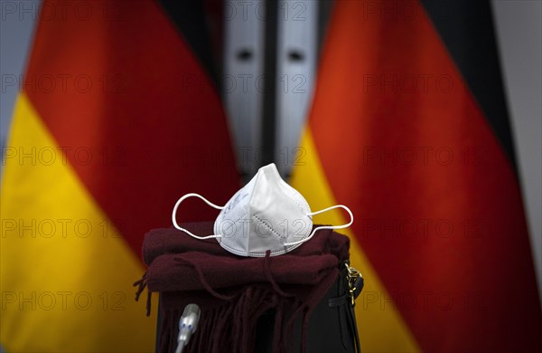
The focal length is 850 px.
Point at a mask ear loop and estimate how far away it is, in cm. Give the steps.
Position in the image: (325, 226)
Edges: (285, 245), (350, 210)
Size in the image = sqrt((350 - 285)^2 + (245 - 210)^2) = 74 px
Physical size ≈ 8.5 cm
Depth = focal length * physical size / size in the image = 850 * 8.5 / 74 = 97.6 cm
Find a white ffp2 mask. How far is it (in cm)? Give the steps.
Position in the image: (262, 217)
Edges: (172, 221), (350, 212)
Size in the image = sqrt((350 - 172)^2 + (221 - 212)^2) = 178 px
Physical size ≈ 19.8 cm
Depth = focal length * physical size / size in the image = 850 * 19.8 / 178 = 94.6 cm
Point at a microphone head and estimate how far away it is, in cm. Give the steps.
Position in the image: (189, 322)
Edges: (182, 340), (194, 304)
Size in the image = sqrt((194 - 182)^2 + (340 - 304)^2) = 38 px
Physical size ≈ 3.9 cm
Depth = focal length * physical size / size in the image = 850 * 3.9 / 38 = 87.2 cm
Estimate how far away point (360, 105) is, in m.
1.294
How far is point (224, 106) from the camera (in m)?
1.318
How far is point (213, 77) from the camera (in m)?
1.312
